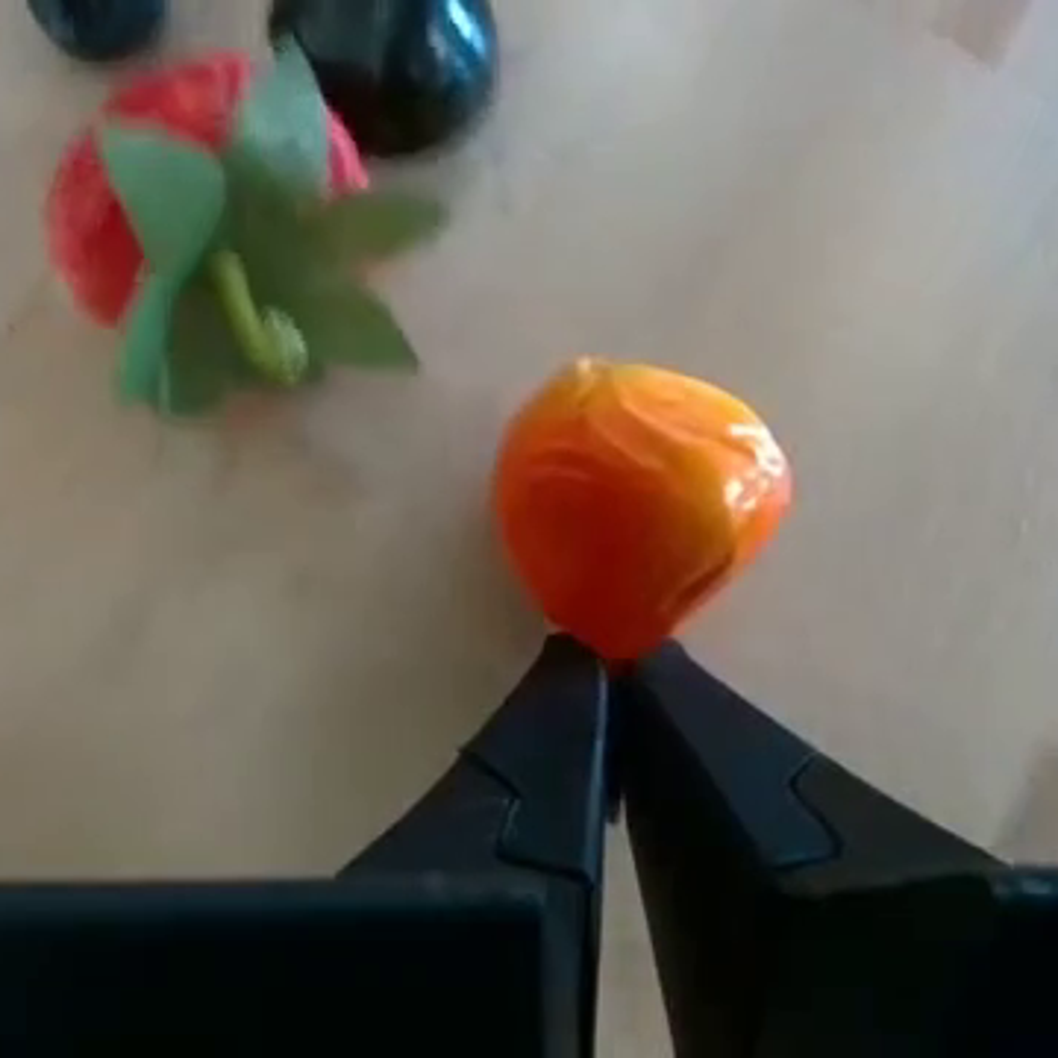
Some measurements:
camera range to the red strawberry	84 millimetres
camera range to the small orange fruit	93 millimetres
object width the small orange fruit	29 millimetres
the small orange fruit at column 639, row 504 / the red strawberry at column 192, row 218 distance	48 millimetres
